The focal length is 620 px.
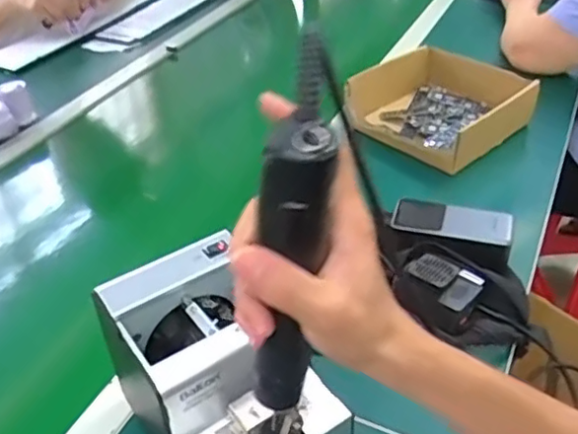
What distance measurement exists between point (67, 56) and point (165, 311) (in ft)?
3.399

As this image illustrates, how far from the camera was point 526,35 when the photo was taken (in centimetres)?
113.4

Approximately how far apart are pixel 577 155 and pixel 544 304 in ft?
1.012

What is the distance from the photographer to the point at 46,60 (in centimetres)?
135.4

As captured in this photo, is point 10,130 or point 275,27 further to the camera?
point 275,27

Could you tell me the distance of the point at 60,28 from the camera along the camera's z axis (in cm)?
138.8

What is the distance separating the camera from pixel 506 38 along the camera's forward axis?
47.63 inches

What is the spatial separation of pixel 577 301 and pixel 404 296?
1.038m

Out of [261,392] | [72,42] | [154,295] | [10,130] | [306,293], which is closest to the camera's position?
[306,293]

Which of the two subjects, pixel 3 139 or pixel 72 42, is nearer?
pixel 3 139

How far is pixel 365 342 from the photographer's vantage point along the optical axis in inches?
12.77

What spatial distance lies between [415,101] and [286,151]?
806mm

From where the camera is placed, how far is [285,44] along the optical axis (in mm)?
1762

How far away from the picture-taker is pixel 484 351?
0.629 m

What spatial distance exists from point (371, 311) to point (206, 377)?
159 millimetres

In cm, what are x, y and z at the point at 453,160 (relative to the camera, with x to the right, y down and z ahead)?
(22.6, -7.8, 85.1)

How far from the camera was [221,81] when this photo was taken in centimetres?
184.8

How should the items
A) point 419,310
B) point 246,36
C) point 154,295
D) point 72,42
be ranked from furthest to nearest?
point 246,36
point 72,42
point 419,310
point 154,295

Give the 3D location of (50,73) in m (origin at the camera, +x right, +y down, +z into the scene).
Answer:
(-0.529, -0.319, 1.373)

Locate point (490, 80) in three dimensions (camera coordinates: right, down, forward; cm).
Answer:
(32.4, -21.9, 99.2)

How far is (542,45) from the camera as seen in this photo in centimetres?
111.2

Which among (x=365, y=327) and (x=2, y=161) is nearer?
(x=365, y=327)

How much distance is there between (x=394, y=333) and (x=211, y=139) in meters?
1.685
